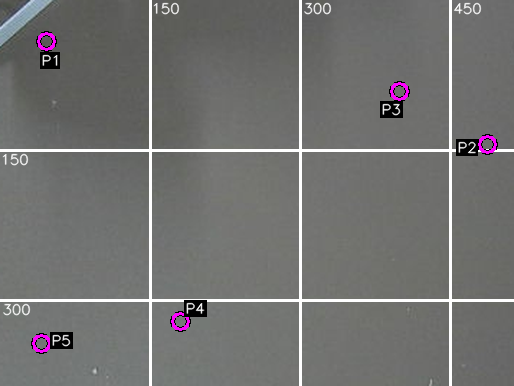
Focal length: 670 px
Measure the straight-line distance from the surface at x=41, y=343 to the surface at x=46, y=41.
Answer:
Approximately 16.7 cm
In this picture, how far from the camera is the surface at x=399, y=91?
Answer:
Approximately 36.5 cm
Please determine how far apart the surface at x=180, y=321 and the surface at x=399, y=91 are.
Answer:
Approximately 17.5 cm
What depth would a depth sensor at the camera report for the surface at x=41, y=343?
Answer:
Approximately 38.3 cm
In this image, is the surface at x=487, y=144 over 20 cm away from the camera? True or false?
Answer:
True
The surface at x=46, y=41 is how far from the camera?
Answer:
Approximately 38.5 cm
